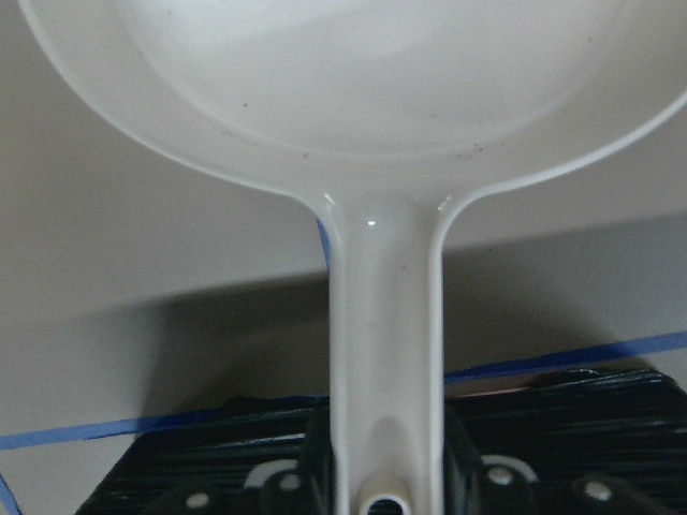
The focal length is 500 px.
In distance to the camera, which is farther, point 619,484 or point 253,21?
point 253,21

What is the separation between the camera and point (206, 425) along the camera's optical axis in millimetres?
276

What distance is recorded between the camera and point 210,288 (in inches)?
10.04

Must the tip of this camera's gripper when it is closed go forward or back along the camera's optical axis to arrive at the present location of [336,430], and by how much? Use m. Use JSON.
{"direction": "back", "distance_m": 0.019}

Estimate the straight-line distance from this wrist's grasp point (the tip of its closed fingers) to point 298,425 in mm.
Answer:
109

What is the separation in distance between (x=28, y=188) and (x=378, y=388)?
203 mm

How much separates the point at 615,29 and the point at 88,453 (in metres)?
0.341

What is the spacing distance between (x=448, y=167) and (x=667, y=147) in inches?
4.44

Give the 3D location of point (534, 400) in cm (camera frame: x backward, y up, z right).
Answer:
(-24.7, -7.0, 9.4)

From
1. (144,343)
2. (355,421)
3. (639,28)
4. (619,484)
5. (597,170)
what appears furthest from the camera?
(144,343)

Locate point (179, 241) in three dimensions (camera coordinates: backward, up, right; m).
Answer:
(-0.247, 0.009, -0.082)

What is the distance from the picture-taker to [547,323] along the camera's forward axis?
0.255 metres

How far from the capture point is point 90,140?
9.11 inches

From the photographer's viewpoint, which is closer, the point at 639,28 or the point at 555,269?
the point at 639,28

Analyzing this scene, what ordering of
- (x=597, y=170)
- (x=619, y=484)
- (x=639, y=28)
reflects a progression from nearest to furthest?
(x=619, y=484)
(x=639, y=28)
(x=597, y=170)

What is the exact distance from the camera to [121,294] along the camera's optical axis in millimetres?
258

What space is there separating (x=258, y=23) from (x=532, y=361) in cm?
20.9

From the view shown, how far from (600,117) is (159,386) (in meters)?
0.250

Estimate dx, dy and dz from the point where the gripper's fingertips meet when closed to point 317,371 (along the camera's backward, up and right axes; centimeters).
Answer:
(-11.0, -0.3, -2.7)

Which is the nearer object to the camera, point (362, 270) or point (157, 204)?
point (362, 270)

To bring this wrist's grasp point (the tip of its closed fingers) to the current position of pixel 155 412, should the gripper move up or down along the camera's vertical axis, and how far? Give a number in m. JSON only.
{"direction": "down", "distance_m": 0.029}

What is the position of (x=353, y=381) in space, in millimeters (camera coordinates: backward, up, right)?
(-143, -35, 3)

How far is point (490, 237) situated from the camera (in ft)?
0.791

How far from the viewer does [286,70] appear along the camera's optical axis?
205mm

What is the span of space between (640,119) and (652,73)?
19 millimetres

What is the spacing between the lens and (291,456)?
24.1 centimetres

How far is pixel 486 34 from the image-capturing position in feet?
0.652
